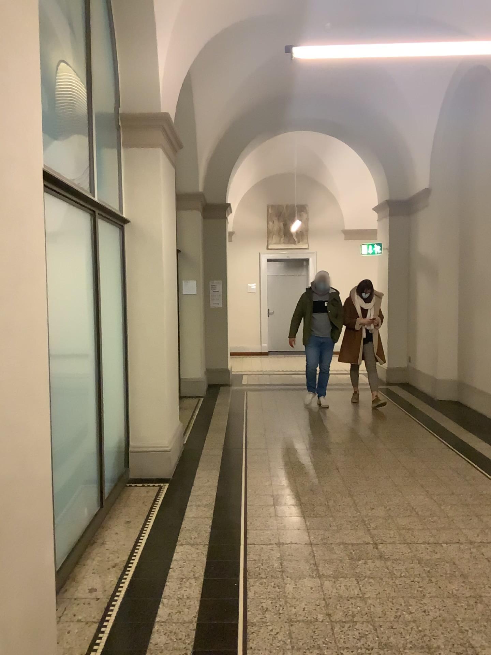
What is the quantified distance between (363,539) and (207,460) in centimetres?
191

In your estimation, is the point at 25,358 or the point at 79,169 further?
the point at 79,169

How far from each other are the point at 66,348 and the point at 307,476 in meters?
2.42

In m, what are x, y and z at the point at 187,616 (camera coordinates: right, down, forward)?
(-0.28, 1.42, 2.61)

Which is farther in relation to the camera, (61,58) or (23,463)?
(61,58)

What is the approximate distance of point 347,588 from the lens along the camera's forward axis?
2.87 m

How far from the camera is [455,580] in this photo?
2.93m

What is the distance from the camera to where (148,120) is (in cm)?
458

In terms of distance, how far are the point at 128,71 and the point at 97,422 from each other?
2805mm

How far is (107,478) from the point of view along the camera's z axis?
410 cm

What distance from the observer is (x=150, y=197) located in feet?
15.2

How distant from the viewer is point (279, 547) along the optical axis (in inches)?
131

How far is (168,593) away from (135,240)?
8.91 ft

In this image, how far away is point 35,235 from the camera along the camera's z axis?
1677mm

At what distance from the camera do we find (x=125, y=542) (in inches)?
133

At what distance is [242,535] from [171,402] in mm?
1736

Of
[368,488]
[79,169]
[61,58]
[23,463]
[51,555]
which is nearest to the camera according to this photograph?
[23,463]

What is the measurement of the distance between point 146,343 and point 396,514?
2.37 m

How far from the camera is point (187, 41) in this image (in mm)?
4613

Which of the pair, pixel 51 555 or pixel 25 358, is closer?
pixel 25 358

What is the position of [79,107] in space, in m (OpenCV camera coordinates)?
(-1.00, -1.28, 3.28)

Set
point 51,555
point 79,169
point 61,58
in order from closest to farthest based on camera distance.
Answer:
point 51,555 → point 61,58 → point 79,169

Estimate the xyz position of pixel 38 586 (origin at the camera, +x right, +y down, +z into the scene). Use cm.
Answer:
(-68, 88, 180)
